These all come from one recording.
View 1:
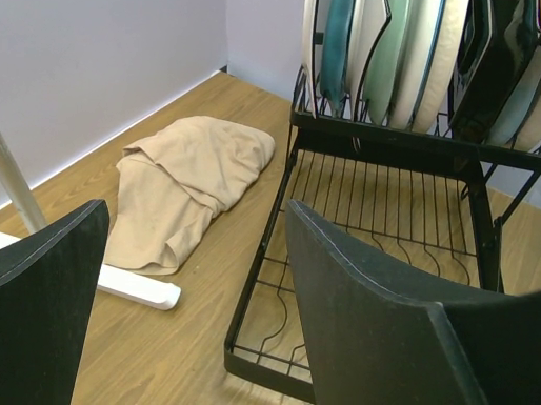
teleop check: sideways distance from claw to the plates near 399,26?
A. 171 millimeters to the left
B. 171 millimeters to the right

B

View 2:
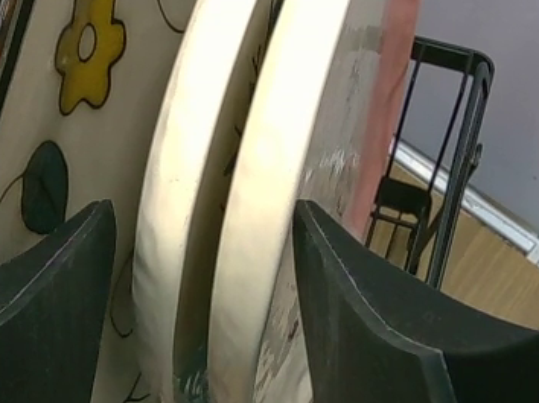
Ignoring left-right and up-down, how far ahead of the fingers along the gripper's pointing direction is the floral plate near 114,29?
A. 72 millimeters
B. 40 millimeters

B

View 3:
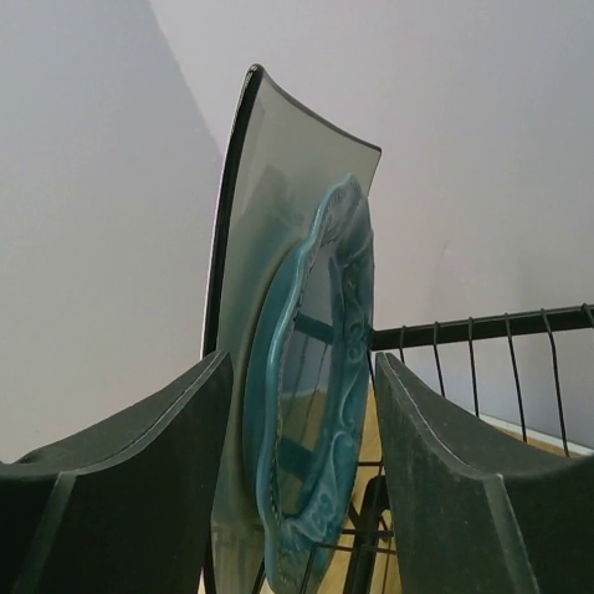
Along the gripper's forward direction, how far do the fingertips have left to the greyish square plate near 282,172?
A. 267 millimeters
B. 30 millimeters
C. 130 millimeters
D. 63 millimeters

D

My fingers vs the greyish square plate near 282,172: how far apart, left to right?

8 millimeters to the left

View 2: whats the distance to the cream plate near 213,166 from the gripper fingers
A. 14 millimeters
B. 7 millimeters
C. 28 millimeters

C

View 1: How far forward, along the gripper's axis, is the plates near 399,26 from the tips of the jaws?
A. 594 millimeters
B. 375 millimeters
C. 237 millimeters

C

